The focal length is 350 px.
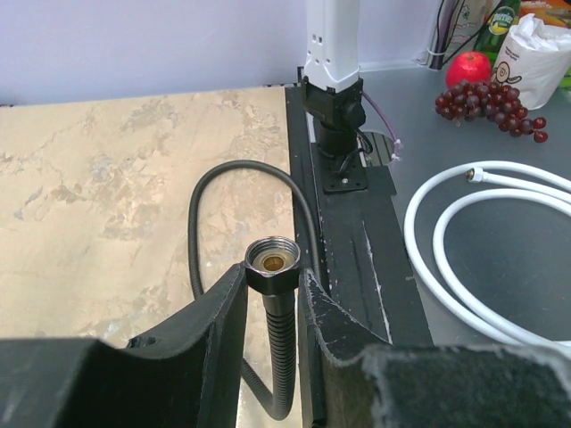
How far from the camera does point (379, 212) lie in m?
0.520

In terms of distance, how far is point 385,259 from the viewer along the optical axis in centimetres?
47.1

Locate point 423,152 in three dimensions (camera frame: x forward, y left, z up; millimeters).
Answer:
(595, -227, 110)

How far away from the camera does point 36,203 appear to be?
0.580 m

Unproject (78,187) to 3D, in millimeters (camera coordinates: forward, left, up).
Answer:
(598, 368, 51)

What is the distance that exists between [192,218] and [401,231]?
312 millimetres

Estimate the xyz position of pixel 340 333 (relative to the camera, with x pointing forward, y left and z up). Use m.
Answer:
(0.079, -0.011, -0.027)

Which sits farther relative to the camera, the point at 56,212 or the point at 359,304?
the point at 56,212

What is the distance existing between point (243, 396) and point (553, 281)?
0.404 meters

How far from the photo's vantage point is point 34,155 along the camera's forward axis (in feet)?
2.167

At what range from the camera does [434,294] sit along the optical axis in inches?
17.11

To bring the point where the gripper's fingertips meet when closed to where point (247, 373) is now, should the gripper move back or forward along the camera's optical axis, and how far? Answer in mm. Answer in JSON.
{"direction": "forward", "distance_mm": 241}

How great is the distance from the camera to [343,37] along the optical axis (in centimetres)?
42.4

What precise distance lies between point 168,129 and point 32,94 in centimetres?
40.6

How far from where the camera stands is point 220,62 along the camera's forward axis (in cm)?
77.4

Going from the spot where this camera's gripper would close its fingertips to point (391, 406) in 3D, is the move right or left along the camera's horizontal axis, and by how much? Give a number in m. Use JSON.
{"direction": "right", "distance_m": 0.017}

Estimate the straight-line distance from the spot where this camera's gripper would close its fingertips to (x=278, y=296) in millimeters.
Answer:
12

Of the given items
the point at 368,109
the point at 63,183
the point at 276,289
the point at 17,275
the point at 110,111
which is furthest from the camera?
the point at 110,111

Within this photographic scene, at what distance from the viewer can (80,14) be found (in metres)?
0.688

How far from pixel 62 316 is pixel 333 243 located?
0.374m

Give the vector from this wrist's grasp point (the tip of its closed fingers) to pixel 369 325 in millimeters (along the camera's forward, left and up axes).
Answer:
(269, -103, -107)

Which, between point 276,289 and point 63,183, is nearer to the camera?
point 276,289

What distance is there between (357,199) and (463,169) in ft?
0.582

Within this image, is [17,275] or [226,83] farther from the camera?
[226,83]

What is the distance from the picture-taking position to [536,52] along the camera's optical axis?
573mm

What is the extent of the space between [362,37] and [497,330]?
63.2 centimetres

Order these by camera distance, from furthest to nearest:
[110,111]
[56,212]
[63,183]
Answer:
[110,111]
[63,183]
[56,212]
